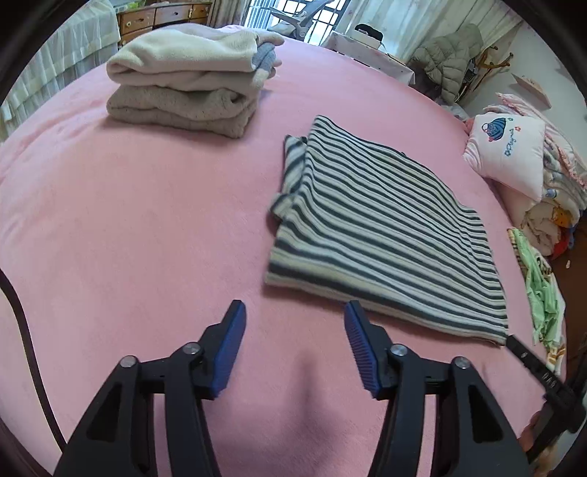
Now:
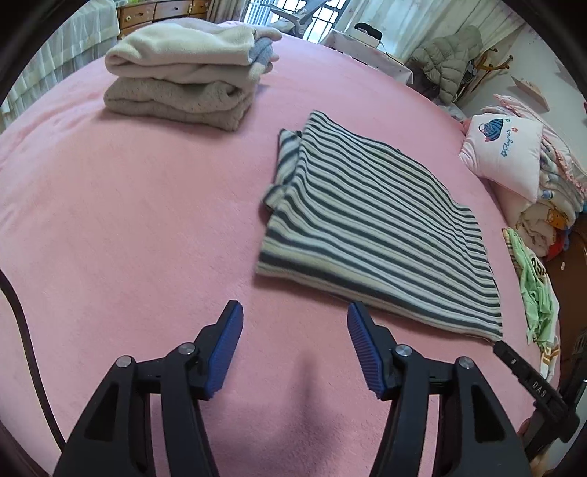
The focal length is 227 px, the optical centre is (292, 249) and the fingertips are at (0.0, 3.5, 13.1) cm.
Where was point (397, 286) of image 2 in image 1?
[404, 292]
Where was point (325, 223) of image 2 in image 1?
[332, 231]
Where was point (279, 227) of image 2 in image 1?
[288, 237]
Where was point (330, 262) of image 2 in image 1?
[337, 270]
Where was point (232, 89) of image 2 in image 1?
[236, 96]
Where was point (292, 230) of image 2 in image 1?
[301, 240]
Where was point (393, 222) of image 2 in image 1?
[399, 227]
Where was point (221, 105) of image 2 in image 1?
[225, 113]
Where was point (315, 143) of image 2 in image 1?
[320, 149]
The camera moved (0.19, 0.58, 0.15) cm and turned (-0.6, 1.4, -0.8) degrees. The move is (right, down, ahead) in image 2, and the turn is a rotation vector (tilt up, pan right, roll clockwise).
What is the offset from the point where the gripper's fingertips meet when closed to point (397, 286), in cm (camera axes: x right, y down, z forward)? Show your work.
Match in image 1: (404, 292)
Lens distortion: too large to triangulate
Estimated depth: about 21.3 cm
Right of the camera: about 10.8 cm
Down from the camera: about 3.8 cm
Offset = (right, down, depth) - fingertips = (10.8, 3.8, 21.3) - (0.0, 3.5, 13.1) = (10.8, 0.3, 8.2) cm
Would closing now pinch that exact spot? no
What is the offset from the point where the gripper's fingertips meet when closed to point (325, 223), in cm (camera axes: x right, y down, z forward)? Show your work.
Match in image 1: (332, 231)
Lens distortion: small
Corrected for the turn = (332, 231) rotated by (0.6, -1.4, 0.8) degrees = (327, 229)
Parallax in y = 229 - 223 = 6 px, too small to triangulate
Estimated depth: about 22.2 cm
Right of the camera = (x - centre x) * depth / focal length = (325 - 292) * 22.2 / 227 = 3.2 cm
Down from the camera = (y - centre y) * depth / focal length = (223 - 249) * 22.2 / 227 = -2.5 cm
Offset = (right, down, depth) - fingertips = (3.2, -2.5, 22.2) - (0.0, 3.5, 13.1) = (3.2, -6.0, 9.1) cm
Would closing now pinch that exact spot? no
